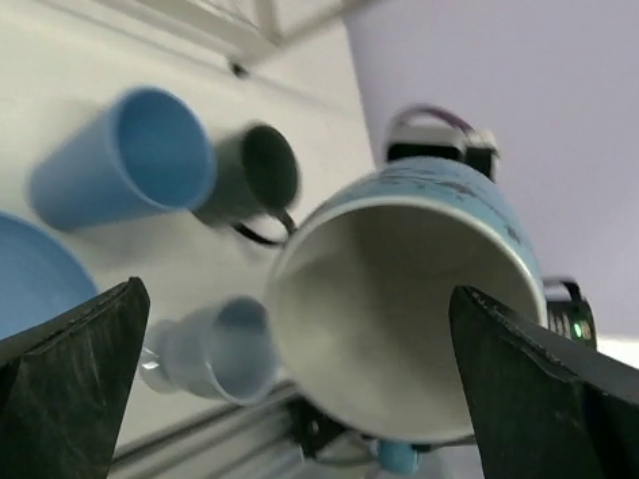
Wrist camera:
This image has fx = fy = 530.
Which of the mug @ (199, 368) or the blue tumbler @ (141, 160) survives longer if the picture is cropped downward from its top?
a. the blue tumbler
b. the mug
b
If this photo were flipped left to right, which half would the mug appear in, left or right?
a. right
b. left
a
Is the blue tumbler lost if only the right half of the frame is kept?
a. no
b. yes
b
